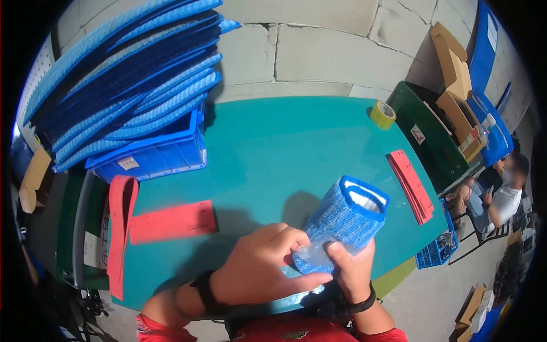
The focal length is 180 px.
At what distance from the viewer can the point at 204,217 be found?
12.67 inches

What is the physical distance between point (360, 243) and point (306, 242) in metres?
0.07

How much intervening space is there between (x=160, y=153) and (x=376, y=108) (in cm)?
66.0

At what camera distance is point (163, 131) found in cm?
37.3

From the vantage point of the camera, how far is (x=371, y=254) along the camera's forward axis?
8.37 inches

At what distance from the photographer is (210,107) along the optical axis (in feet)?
1.65

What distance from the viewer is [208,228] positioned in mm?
310

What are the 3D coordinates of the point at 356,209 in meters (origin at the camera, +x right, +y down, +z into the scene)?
(0.086, 0.041, 0.177)

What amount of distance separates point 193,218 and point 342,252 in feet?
0.92

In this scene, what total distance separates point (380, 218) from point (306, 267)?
13.2 centimetres

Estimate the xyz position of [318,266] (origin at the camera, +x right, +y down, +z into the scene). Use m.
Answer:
(0.059, 0.137, 0.226)

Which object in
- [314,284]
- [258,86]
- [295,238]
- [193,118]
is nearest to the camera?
[314,284]

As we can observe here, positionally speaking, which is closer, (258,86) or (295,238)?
(295,238)

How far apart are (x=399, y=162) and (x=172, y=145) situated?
593mm

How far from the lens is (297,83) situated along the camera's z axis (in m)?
0.53

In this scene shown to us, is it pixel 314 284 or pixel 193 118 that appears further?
pixel 193 118

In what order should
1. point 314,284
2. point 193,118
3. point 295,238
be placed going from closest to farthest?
point 314,284 < point 295,238 < point 193,118

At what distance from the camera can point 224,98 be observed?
51.8 centimetres

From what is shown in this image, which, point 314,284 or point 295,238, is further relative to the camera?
point 295,238

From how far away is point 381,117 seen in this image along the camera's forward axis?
1.667 ft

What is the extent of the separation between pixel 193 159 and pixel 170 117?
114mm

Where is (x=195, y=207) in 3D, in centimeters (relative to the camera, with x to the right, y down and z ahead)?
(-17.1, 7.1, 32.8)

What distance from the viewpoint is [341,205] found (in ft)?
0.61
